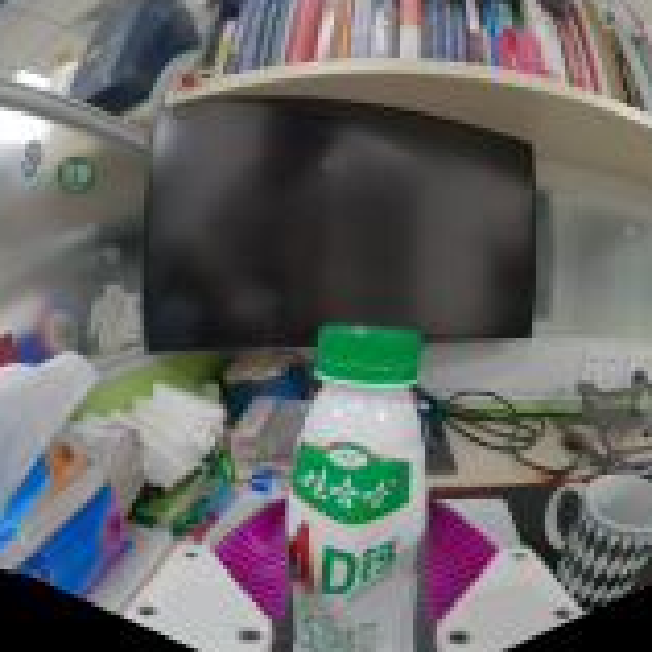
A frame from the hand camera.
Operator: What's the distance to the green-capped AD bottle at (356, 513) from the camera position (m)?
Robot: It's roughly 0.094 m from the lens.
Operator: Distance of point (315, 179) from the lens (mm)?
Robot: Estimated at 429 mm.
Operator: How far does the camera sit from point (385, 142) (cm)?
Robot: It's 43.3 cm away.
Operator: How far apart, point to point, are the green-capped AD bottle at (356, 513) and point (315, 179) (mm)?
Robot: Around 412 mm.
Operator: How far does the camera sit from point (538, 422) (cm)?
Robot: 53.6 cm or so.
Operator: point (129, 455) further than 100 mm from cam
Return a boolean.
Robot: true
